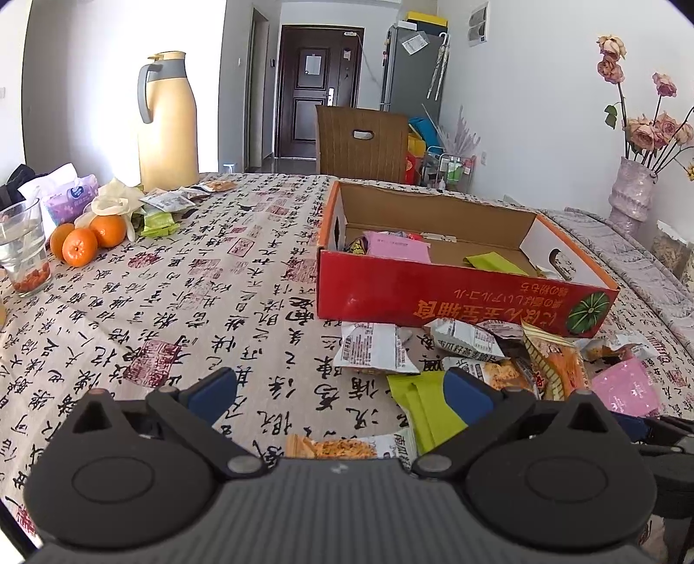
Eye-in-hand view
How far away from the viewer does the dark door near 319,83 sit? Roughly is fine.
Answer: 3.95 meters.
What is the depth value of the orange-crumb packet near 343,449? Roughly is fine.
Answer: 0.17 meters.
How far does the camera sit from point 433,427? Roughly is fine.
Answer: 0.19 meters.
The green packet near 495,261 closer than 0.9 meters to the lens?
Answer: Yep.
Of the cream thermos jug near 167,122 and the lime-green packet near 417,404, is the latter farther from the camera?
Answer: Nope.
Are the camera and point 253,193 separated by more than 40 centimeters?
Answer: Yep.
